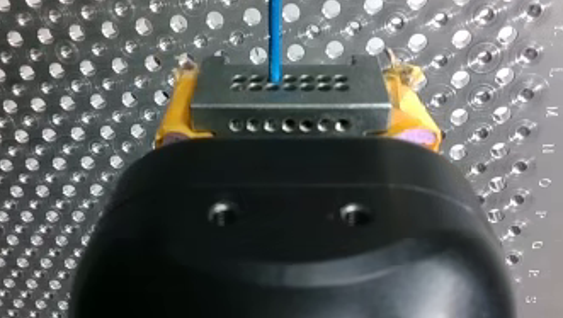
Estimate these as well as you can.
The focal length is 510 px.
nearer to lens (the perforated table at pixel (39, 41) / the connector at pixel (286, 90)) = The connector.
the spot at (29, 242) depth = 36 cm.
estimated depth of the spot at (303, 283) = 7 cm.
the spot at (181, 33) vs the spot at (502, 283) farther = The spot at (181, 33).
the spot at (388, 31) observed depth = 25 cm.
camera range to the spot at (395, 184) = 8 cm.
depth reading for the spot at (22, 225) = 36 cm.
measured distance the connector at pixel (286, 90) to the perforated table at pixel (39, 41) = 23 cm.
